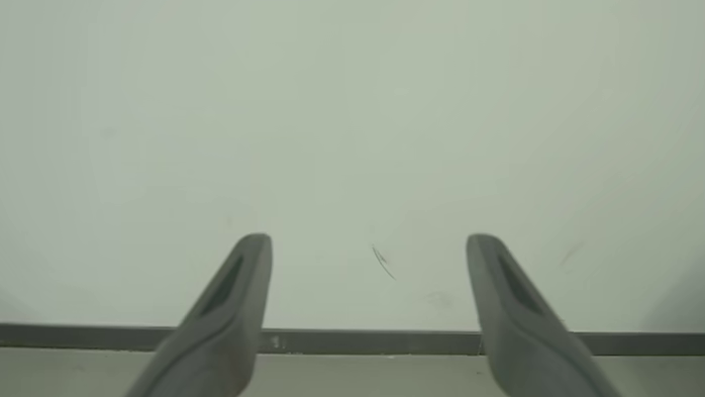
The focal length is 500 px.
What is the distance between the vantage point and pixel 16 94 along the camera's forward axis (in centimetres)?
56.5

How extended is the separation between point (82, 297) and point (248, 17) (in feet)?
1.540

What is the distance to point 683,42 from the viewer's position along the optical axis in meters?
0.510

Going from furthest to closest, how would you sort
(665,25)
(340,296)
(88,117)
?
(340,296) → (88,117) → (665,25)

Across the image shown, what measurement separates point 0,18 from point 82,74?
96 mm

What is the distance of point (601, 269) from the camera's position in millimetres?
667

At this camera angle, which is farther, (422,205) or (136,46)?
(422,205)

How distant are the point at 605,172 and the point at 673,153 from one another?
0.271 feet

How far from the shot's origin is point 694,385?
69.4 centimetres

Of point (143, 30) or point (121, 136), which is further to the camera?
point (121, 136)

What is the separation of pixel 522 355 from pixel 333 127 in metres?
0.510

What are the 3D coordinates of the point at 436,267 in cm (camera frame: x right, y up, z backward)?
(11.4, -9.4, -67.2)

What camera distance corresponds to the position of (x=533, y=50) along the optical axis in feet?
1.708

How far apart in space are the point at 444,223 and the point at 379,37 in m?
0.251

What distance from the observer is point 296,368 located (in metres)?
0.712

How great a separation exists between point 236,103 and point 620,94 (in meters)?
0.435

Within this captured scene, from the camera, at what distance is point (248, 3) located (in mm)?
508

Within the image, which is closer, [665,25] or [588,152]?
[665,25]

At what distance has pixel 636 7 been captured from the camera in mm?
494

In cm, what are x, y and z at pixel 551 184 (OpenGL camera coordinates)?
(24.7, 1.7, -60.2)

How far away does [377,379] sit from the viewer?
2.294ft

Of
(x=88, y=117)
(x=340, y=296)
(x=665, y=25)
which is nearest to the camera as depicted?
(x=665, y=25)

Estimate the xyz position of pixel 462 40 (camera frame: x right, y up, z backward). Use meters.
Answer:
(0.117, 0.168, -0.519)
